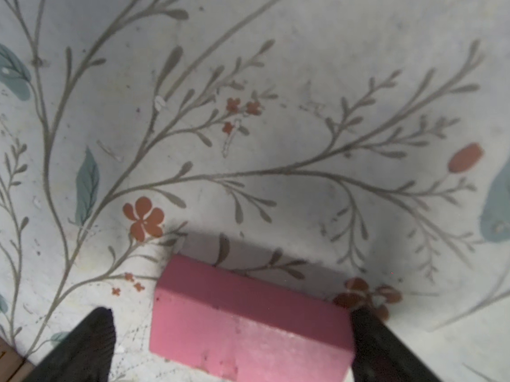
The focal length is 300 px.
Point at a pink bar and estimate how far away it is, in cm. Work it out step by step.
Pixel: (236, 327)
Endpoints: (154, 302), (349, 366)
Size in pixels = √((349 - 154)² + (366 - 302)²) = 205 px
Real size ≈ 5.9 cm
Distance from the camera = focal length × real size / size in pixels = 300 × 5.9 / 205 = 8.6 cm
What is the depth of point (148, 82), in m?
0.087
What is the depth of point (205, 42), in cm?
8.0
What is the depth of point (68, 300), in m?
0.123
